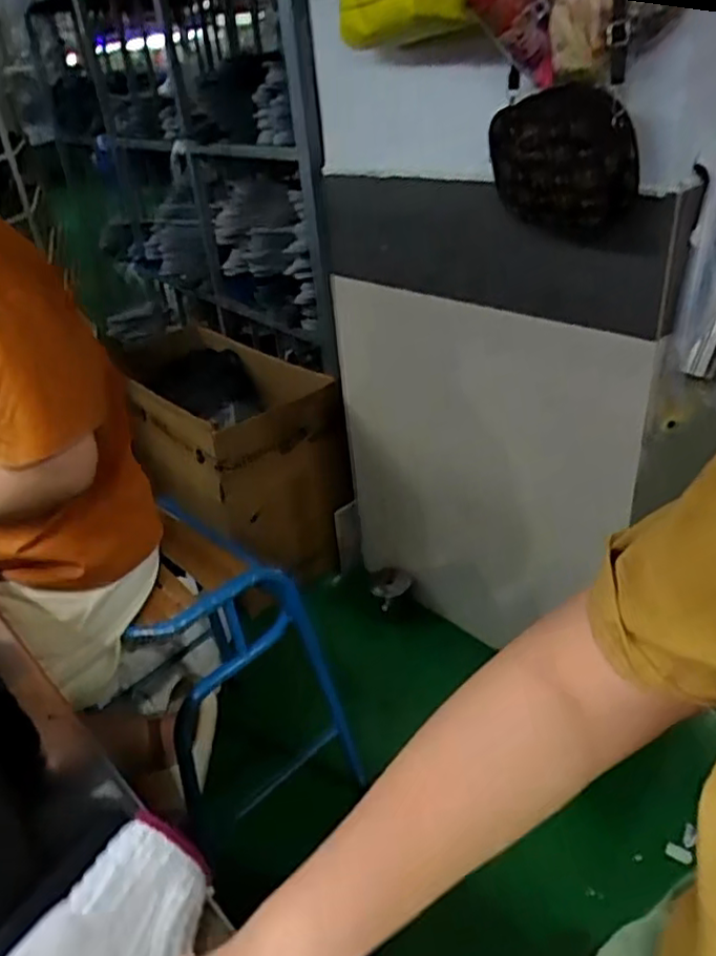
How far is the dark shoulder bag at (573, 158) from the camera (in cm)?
85.9
